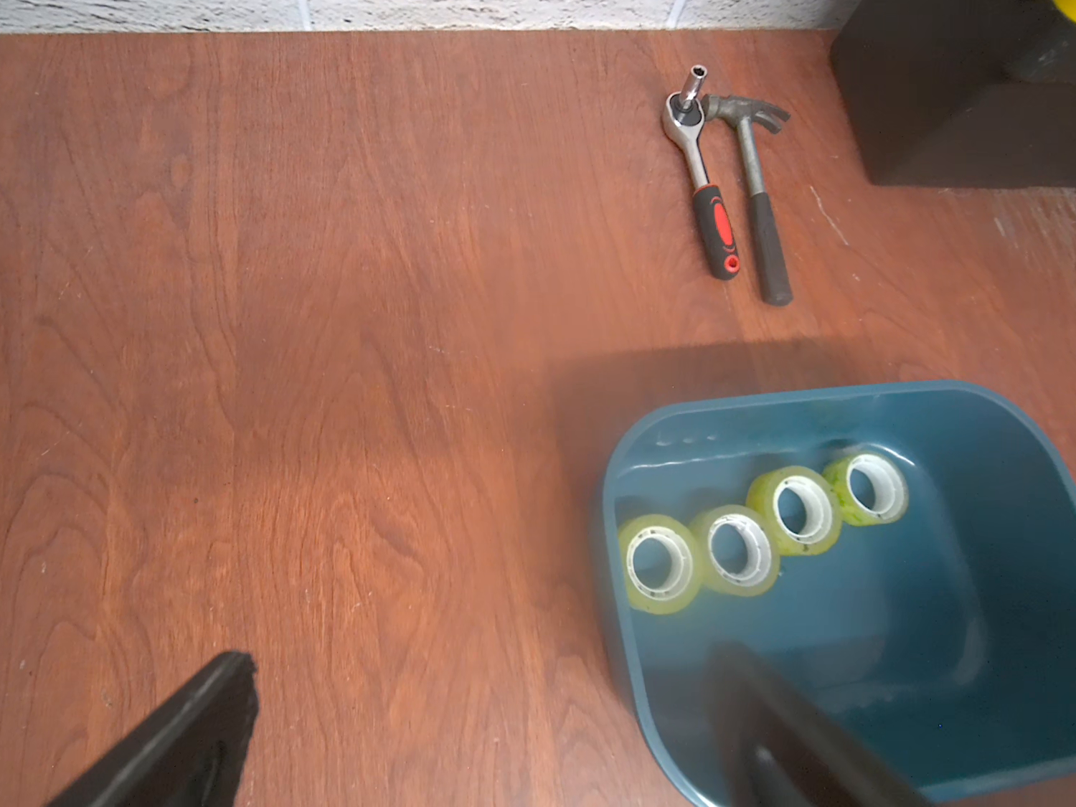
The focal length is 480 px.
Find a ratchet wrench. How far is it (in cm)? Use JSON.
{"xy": [684, 118], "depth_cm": 37.0}
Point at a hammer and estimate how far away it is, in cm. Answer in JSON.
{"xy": [742, 112], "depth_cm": 37.6}
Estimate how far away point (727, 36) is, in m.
0.417
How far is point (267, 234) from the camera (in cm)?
32.7
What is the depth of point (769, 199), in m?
0.353
